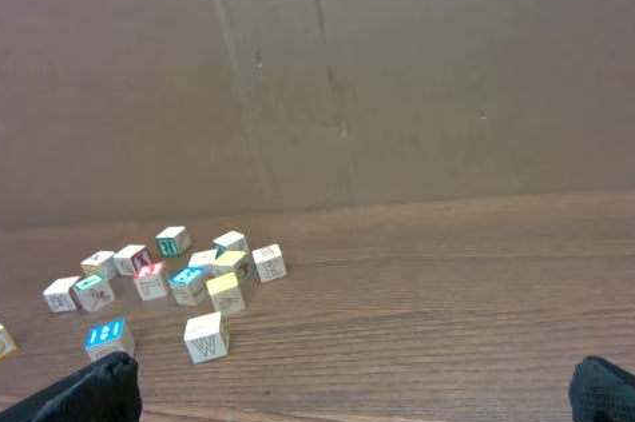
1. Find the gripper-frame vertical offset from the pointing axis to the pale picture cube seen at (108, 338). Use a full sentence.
The up/down move of the end effector in its own frame that lines it up with the pale picture cube seen at (108, 338) is 193 millimetres down.
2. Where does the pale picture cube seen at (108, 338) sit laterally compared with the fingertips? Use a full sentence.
Compared with the fingertips, the pale picture cube seen at (108, 338) sits off to the side by 237 millimetres left.
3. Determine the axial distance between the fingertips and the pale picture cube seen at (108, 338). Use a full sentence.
The axial distance from the jaws to the pale picture cube seen at (108, 338) is 241 millimetres.
